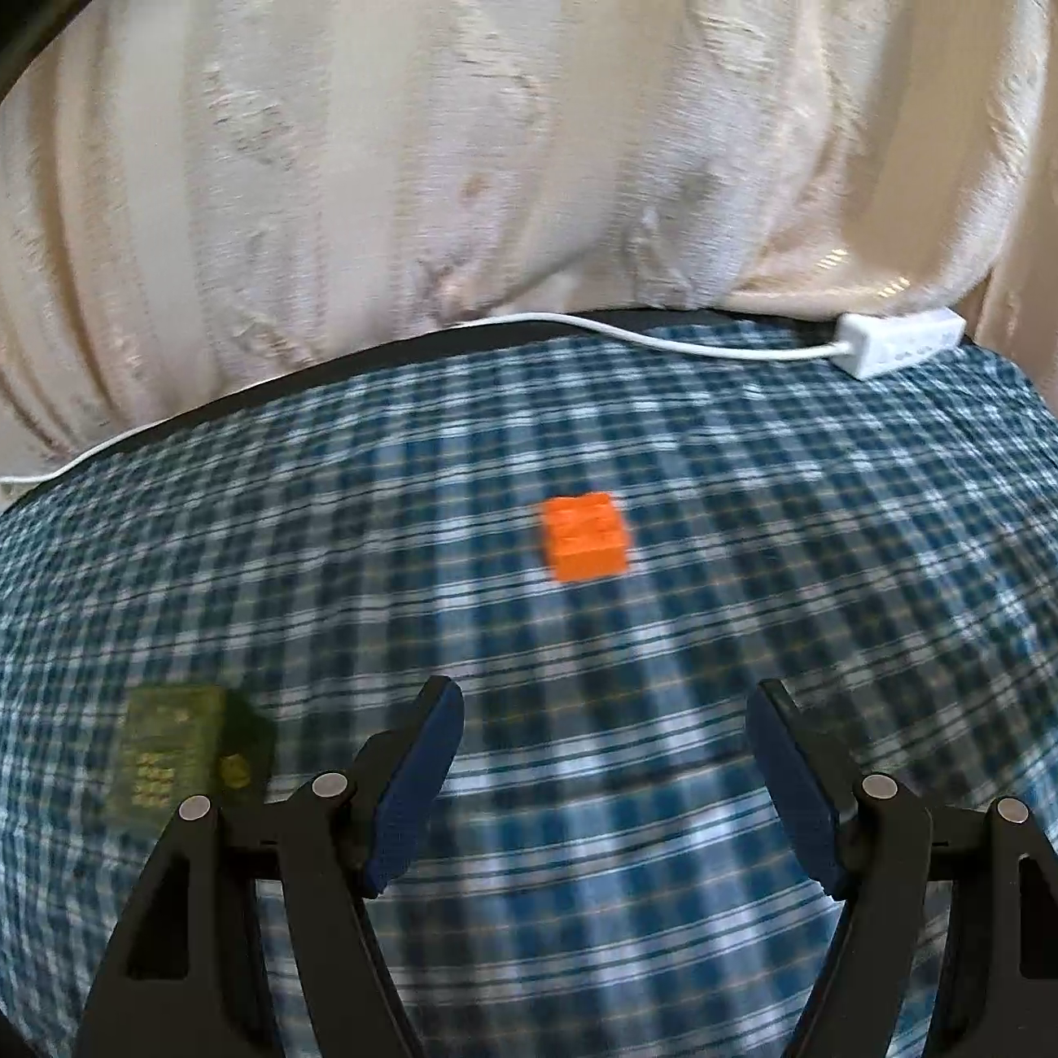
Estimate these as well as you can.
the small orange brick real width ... 3.4 cm
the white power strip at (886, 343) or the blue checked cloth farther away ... the white power strip
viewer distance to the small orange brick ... 20.7 cm
